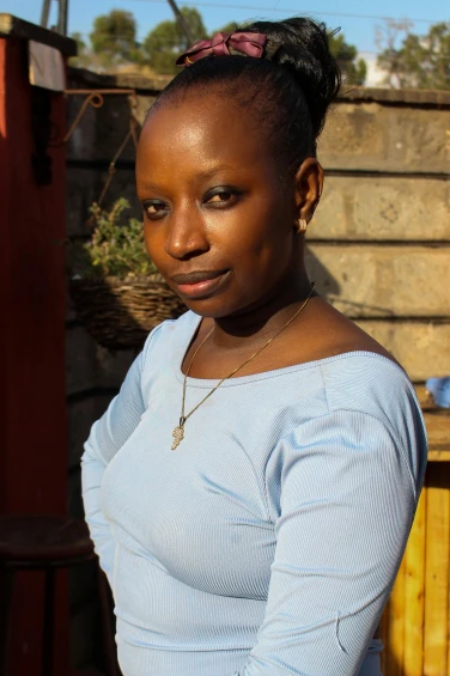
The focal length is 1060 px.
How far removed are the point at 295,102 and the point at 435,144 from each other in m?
3.90

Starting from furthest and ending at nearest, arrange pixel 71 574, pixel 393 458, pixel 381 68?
pixel 381 68
pixel 71 574
pixel 393 458

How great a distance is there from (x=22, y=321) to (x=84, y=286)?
0.24m

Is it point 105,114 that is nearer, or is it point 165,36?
point 105,114

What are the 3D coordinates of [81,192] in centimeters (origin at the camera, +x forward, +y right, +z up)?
(436, -58, 60)

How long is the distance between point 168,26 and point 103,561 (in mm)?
36444

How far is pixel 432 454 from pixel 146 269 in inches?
45.2

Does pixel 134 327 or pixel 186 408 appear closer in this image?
pixel 186 408

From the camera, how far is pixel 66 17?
4746 millimetres

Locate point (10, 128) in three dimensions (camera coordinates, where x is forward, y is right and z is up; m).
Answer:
(3.52, -0.71, 0.69)

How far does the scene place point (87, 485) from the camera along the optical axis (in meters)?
1.76

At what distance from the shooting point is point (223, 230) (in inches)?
48.1

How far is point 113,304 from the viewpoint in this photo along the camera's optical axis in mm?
3599

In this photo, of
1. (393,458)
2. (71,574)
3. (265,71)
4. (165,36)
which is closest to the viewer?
(393,458)

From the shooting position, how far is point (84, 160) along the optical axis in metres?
4.37

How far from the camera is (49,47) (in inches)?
146

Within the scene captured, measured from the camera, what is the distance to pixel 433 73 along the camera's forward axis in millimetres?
27475

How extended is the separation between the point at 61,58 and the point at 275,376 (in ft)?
9.31

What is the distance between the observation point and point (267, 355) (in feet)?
4.27

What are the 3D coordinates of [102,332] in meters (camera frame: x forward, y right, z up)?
(3.68, -0.43, 0.02)

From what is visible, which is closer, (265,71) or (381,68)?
(265,71)

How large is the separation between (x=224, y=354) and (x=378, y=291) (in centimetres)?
373

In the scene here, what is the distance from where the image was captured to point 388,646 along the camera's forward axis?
3.73 m
